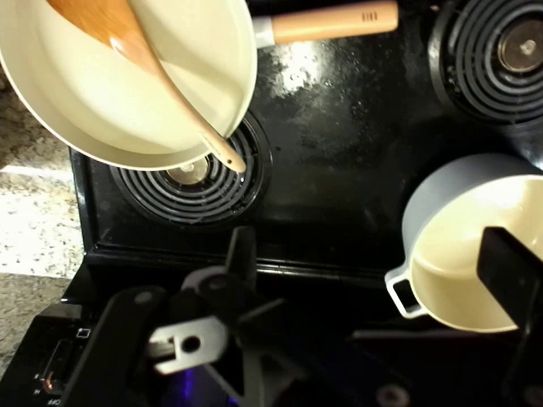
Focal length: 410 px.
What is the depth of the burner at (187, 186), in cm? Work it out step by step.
True size ≈ 21.8 cm
Endpoints: (136, 207), (269, 155)
Apparent size = √((269 − 136)² + (207 − 155)²) = 143 px
Distance from the camera = focal length × true size ÷ apparent size = 410 × 21.8 ÷ 143 = 62.5 cm
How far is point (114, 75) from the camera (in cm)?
52.0
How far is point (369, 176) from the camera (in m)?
0.614
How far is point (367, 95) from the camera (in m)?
0.556
